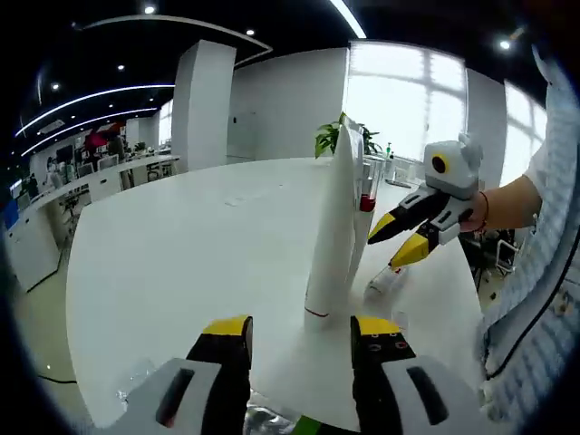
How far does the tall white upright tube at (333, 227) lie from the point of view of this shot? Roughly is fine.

Close to 12 cm.

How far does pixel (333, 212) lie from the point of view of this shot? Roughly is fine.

Close to 12 cm.

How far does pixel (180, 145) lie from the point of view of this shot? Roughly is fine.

Close to 204 cm.

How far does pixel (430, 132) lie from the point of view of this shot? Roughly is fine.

Close to 174 cm.

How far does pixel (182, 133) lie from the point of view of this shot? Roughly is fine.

Close to 195 cm.

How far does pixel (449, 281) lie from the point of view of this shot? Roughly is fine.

Close to 26 cm.

